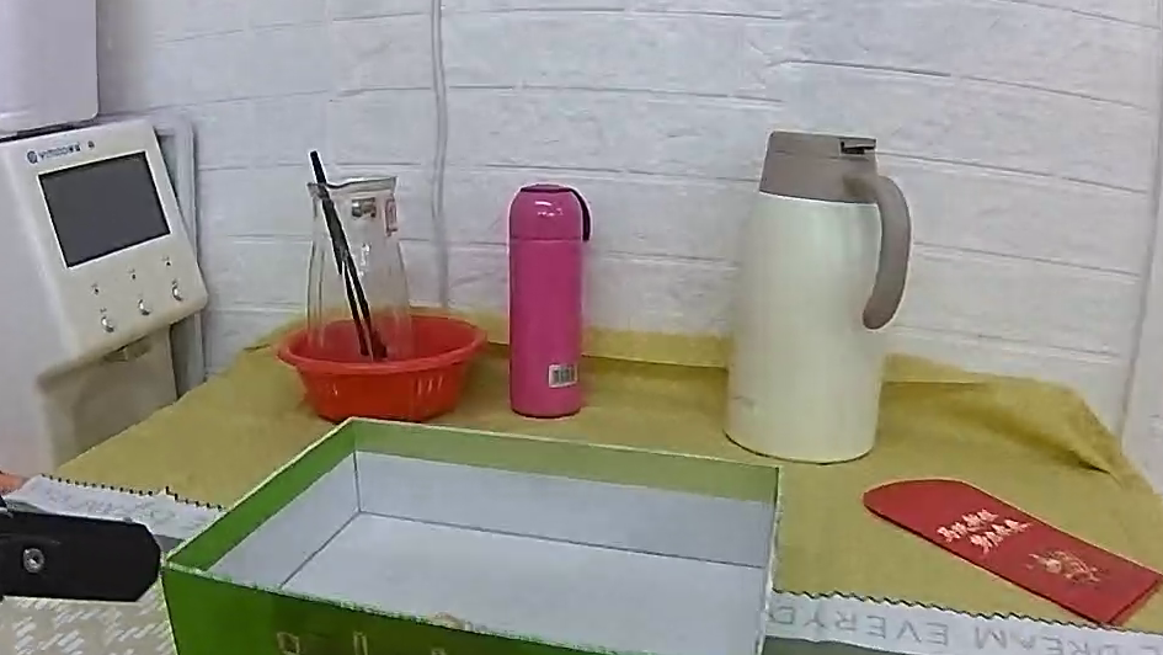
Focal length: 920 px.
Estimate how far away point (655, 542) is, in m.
0.57
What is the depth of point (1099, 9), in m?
0.62
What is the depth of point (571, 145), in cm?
81.7
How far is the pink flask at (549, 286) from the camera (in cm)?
81.2
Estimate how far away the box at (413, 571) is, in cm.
49.8
